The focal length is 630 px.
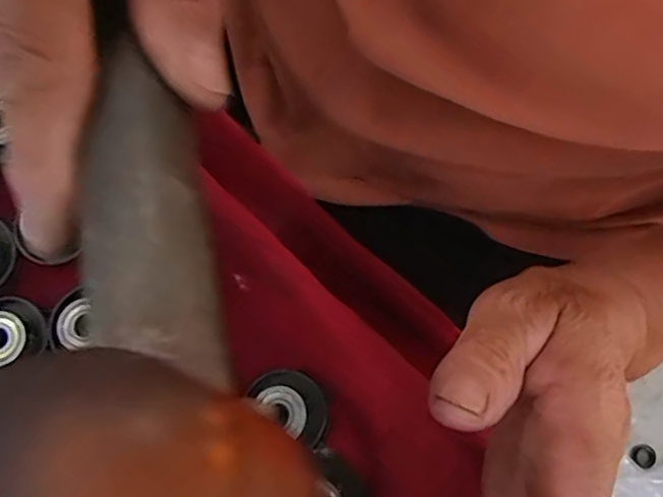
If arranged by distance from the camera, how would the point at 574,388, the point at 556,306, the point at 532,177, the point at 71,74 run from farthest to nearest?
the point at 532,177
the point at 556,306
the point at 574,388
the point at 71,74

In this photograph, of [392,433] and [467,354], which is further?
[392,433]

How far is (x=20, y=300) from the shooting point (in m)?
0.265

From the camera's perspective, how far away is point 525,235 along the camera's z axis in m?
0.337

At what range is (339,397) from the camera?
24.2 cm

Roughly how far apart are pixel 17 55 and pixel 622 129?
0.210 metres

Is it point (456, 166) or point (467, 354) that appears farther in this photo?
point (456, 166)

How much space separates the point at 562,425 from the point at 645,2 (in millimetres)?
129

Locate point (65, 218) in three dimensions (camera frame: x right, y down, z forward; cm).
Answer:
(-6.1, -0.7, 15.4)

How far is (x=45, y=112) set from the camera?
0.484 ft

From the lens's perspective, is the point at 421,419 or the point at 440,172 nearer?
the point at 421,419

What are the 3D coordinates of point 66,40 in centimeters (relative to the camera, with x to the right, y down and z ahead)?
(-5.8, -4.6, 14.6)

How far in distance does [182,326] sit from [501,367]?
0.313 feet

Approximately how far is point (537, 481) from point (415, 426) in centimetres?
7.5

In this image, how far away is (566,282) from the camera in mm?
220

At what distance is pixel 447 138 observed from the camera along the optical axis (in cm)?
31.6

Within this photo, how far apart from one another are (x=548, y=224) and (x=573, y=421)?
18.2cm

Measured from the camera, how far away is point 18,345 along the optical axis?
259mm

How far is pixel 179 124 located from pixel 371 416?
13.4 centimetres

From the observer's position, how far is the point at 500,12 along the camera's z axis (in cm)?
22.2

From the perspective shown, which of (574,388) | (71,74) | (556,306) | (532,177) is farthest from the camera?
(532,177)

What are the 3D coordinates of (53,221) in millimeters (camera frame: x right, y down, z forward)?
(-64, -6, 154)

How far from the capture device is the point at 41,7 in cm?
14.2
